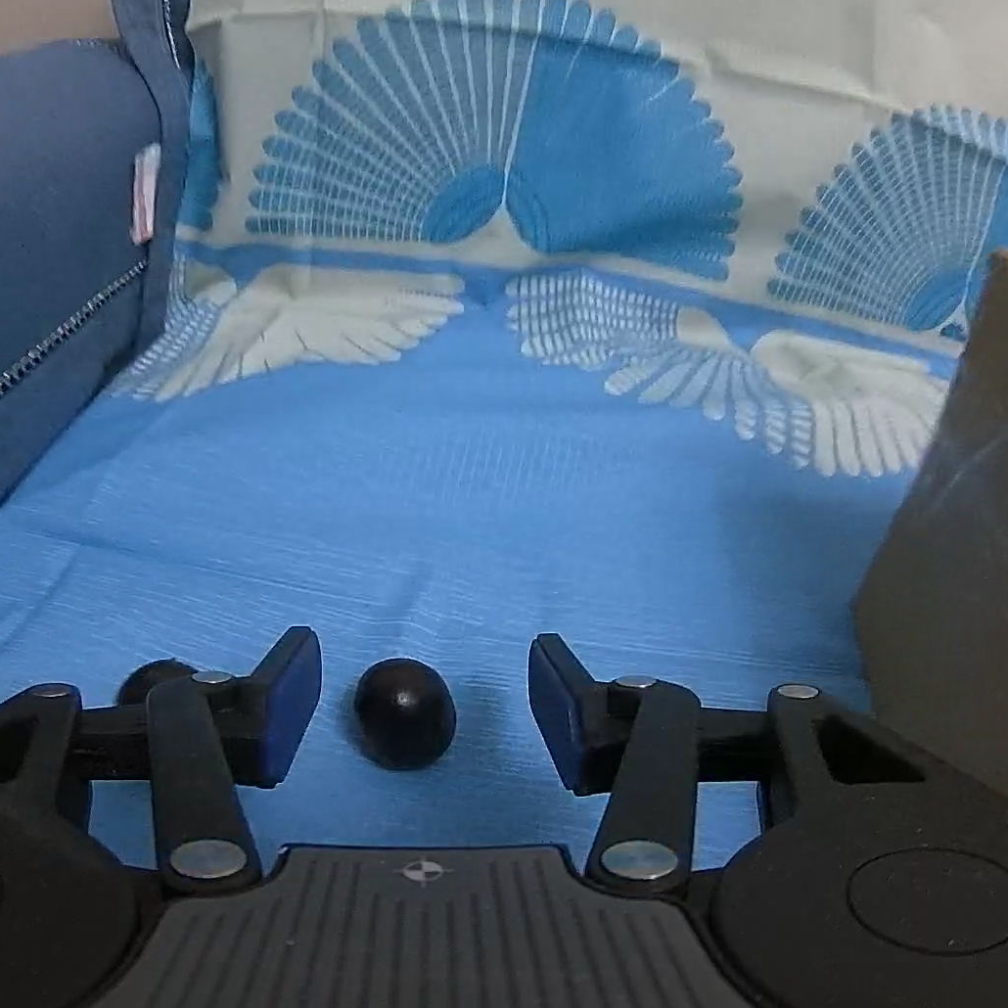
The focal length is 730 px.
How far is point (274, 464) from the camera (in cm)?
26.4
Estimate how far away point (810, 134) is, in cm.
33.3
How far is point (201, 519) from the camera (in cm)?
23.8
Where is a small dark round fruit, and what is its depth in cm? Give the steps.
Location: (403, 710)
Endpoints: (357, 726), (454, 702)
Size in pixels = sqrt((454 - 357)^2 + (726 - 702)^2) = 100 px
Actual size ≈ 2.4 cm
Depth = focal length * actual size / size in pixels = 730 * 2.4 / 100 = 17.5 cm
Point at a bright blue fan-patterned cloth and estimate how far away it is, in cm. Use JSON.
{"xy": [530, 485], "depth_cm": 26.3}
